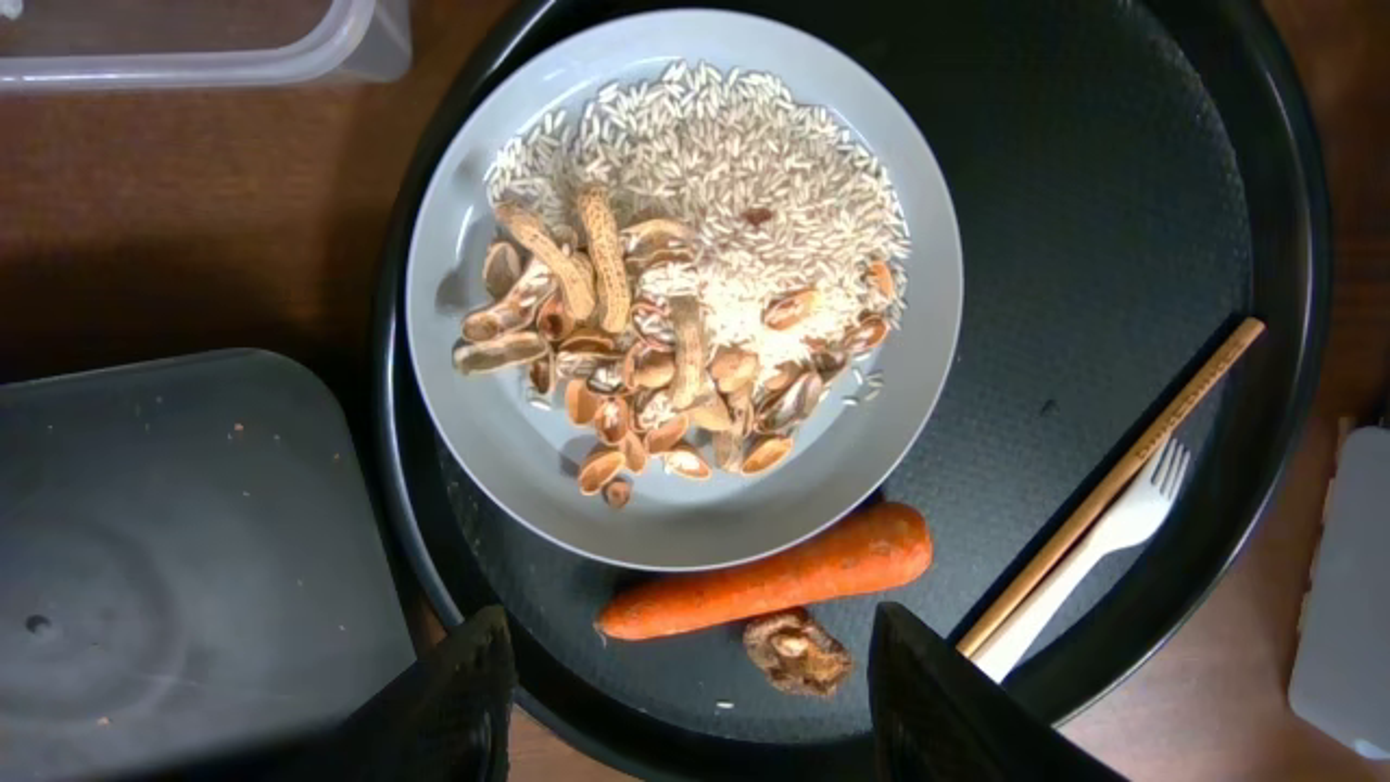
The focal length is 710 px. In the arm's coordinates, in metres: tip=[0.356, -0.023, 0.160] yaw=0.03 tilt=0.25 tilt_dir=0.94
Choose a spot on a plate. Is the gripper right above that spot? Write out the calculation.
Plate: at (717, 522)
Spot straight below the gripper: (625, 379)
Gap right in the picture ≈ 0.035 m
Gap up in the picture ≈ -0.060 m
Picture right, in the arm's axes = (cos(yaw), sin(yaw)) = (cos(0.03), sin(0.03)) = (1.000, 0.030)
Picture up, in the arm's axes = (-sin(yaw), cos(yaw)) = (-0.030, 1.000)
Move = gap right × picture right + gap up × picture up = 0.035 × (1.000, 0.030) + (-0.060) × (-0.030, 1.000) = (0.037, -0.059) m
Target = tip + move = (0.356, -0.023) + (0.037, -0.059) = (0.393, -0.082) m
Distance to move = √(0.037² + (-0.059)²) = 0.070 m
Lined up (within 0.02 m)? 0.070 ≥ 0.02, so no
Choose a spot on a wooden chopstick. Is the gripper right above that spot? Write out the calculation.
Wooden chopstick: at (1247, 333)
Spot straight below the gripper: (625, 379)
Gap right in the picture ≈ 0.259 m
Gap up in the picture ≈ 0.008 m
Picture right, in the arm's axes = (cos(yaw), sin(yaw)) = (cos(0.03), sin(0.03)) = (1.000, 0.030)
Picture up, in the arm's axes = (-sin(yaw), cos(yaw)) = (-0.030, 1.000)
Move = gap right × picture right + gap up × picture up = 0.259 × (1.000, 0.030) + 0.008 × (-0.030, 1.000) = (0.259, 0.016) m
Target = tip + move = (0.356, -0.023) + (0.259, 0.016) = (0.615, -0.007) m
Distance to move = √(0.259² + 0.016²) = 0.259 m
Lined up (within 0.02 m)? 0.259 ≥ 0.02, so no
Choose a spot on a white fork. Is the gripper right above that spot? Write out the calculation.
White fork: at (1132, 520)
Spot straight below the gripper: (625, 379)
Gap right in the picture ≈ 0.218 m
Gap up in the picture ≈ -0.072 m
Picture right, in the arm's axes = (cos(yaw), sin(yaw)) = (cos(0.03), sin(0.03)) = (1.000, 0.030)
Picture up, in the arm's axes = (-sin(yaw), cos(yaw)) = (-0.030, 1.000)
Move = gap right × picture right + gap up × picture up = 0.218 × (1.000, 0.030) + (-0.072) × (-0.030, 1.000) = (0.220, -0.065) m
Target = tip + move = (0.356, -0.023) + (0.220, -0.065) = (0.576, -0.088) m
Distance to move = √(0.220² + (-0.065)²) = 0.229 m
Lined up (within 0.02 m)? 0.229 ≥ 0.02, so no
